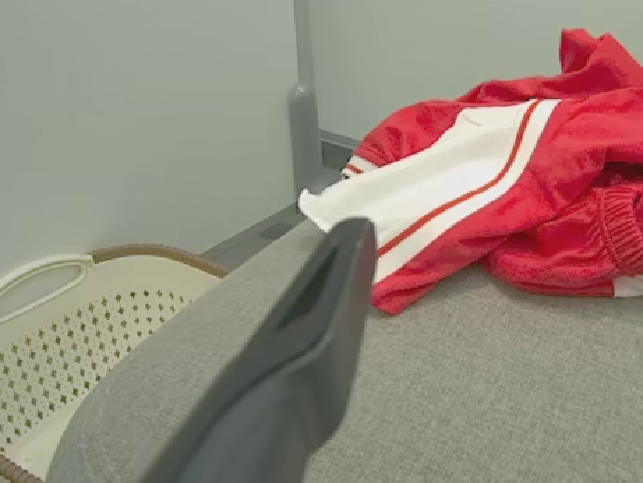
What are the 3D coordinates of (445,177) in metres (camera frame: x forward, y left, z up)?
(0.358, -0.066, 0.034)

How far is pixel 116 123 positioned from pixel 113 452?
1.659 feet

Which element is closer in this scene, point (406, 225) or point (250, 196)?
point (406, 225)

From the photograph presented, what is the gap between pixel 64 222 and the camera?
759 mm

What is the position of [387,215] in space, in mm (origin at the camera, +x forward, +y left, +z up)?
(339, -33, 13)

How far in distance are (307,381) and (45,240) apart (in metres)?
0.72

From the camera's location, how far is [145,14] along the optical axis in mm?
728

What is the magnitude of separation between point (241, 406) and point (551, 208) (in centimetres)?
27.6

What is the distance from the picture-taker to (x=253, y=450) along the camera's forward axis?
75 millimetres

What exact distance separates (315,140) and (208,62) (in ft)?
0.69

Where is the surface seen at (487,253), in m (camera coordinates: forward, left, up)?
(0.335, -0.083, -0.006)

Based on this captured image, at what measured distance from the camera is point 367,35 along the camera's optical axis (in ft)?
3.48

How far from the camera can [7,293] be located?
0.74 meters

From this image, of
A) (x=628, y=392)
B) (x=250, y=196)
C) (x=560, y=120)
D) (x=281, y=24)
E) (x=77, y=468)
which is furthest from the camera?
(x=250, y=196)

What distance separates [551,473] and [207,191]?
0.67 metres

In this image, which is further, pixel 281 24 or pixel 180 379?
pixel 281 24

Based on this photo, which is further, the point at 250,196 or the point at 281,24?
the point at 250,196

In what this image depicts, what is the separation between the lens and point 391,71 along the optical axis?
1.06 metres

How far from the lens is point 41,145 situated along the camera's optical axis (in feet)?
2.33

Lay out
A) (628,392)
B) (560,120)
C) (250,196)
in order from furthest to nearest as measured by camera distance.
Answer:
(250,196) > (560,120) > (628,392)

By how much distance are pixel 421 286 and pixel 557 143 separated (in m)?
0.10

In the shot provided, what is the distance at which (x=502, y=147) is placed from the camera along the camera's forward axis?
1.168 ft

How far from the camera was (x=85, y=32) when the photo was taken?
695 millimetres
